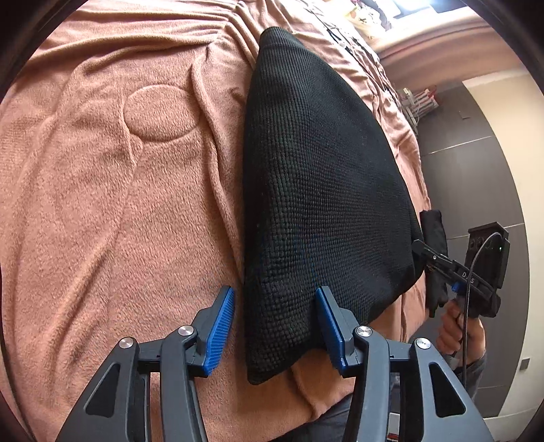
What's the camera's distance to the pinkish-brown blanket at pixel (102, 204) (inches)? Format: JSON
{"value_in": 3.0}
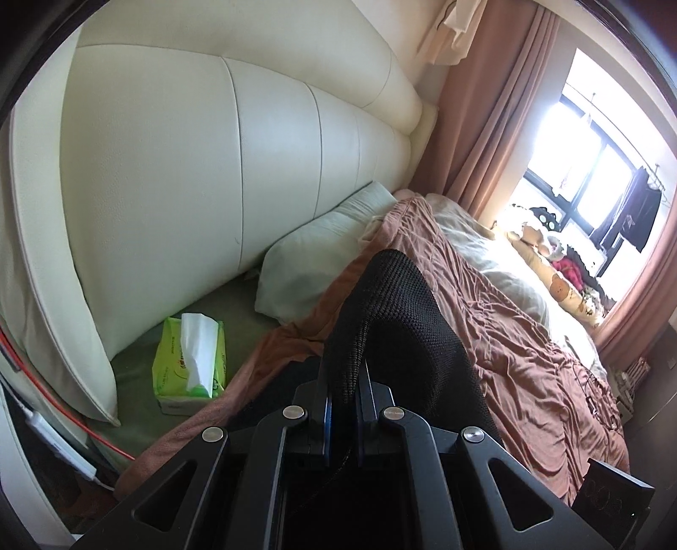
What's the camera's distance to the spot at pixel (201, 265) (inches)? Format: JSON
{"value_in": 12.4}
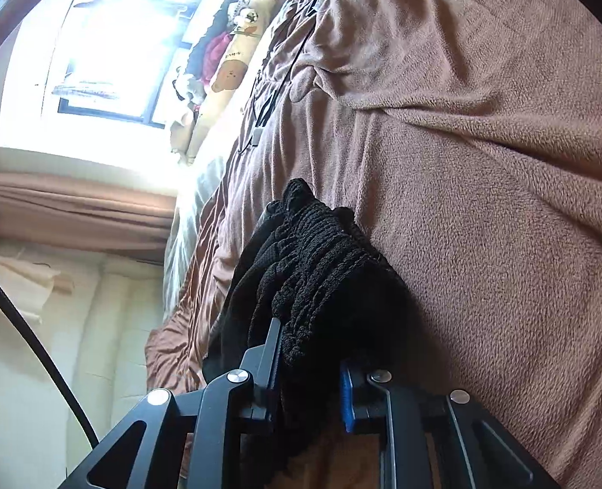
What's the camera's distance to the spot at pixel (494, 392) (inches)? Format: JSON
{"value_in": 2.7}
